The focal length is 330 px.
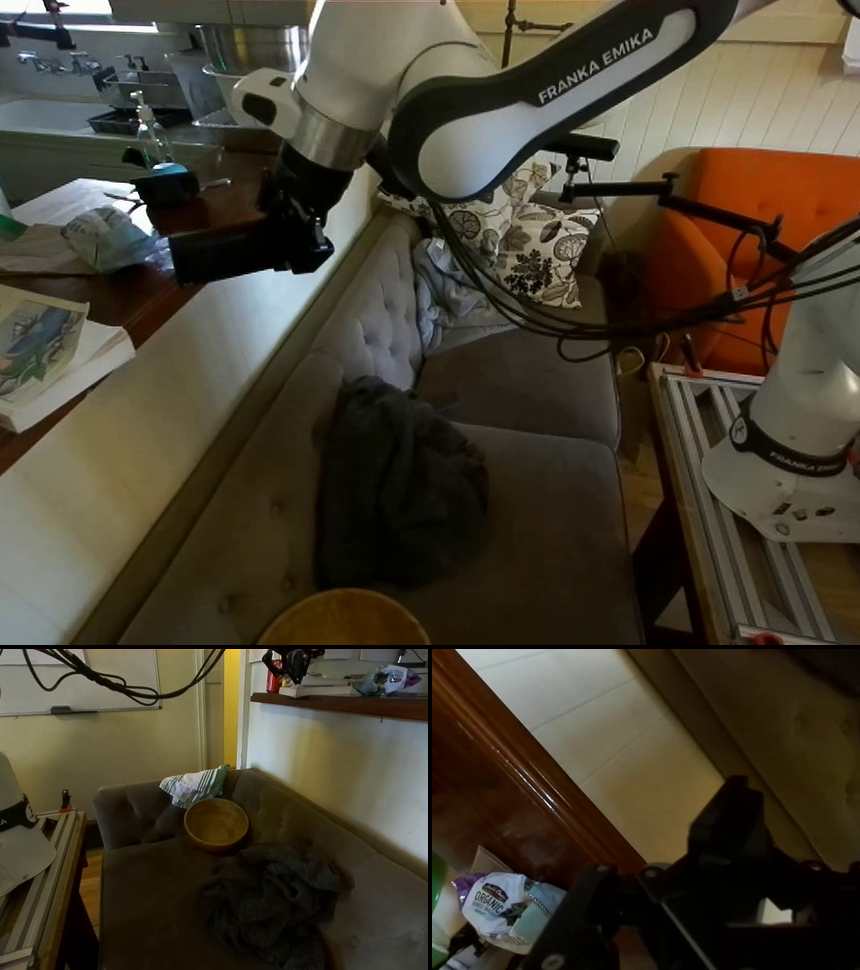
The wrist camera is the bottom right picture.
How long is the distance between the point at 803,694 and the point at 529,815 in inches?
19.30

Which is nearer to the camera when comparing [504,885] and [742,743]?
[504,885]

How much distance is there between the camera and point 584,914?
9.8 centimetres

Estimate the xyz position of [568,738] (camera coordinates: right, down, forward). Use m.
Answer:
(-0.098, -0.091, 0.428)

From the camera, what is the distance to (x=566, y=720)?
1.436 feet

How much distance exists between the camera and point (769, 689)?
0.516 metres

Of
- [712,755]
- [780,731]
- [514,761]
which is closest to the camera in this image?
[514,761]

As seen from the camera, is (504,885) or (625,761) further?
(625,761)

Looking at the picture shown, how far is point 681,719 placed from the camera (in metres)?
0.595

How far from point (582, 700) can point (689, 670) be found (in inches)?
7.12

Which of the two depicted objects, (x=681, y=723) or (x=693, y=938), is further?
(x=681, y=723)

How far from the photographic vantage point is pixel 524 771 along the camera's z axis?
0.918ft

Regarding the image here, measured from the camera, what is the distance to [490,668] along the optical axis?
39.1 centimetres

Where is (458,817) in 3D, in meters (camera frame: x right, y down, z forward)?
(-0.195, 0.009, 0.359)

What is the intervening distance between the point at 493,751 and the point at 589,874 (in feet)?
0.653

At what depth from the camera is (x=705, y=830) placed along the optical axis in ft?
0.398

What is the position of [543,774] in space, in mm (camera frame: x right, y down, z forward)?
(-86, -30, 285)

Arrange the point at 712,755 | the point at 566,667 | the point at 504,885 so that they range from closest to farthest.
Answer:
1. the point at 504,885
2. the point at 566,667
3. the point at 712,755

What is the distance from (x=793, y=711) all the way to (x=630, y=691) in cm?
27.6

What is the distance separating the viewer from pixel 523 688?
0.413 m

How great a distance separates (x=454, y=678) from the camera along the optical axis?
268 millimetres

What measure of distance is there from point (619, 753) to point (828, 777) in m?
0.369

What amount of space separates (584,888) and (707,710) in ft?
1.641
